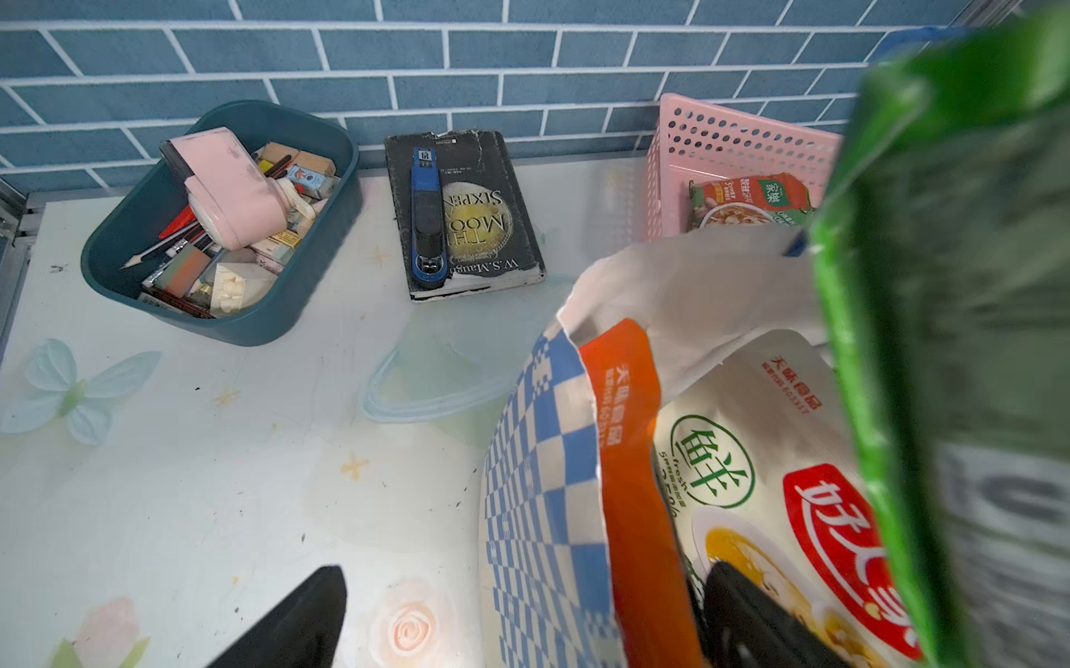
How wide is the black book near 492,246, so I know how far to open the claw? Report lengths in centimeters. 14.7 centimeters.
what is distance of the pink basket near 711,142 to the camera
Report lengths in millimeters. 499 millimeters.
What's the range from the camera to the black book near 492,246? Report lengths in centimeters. 41.5 centimeters.
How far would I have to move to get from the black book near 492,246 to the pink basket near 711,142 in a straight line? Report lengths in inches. 13.2 inches.
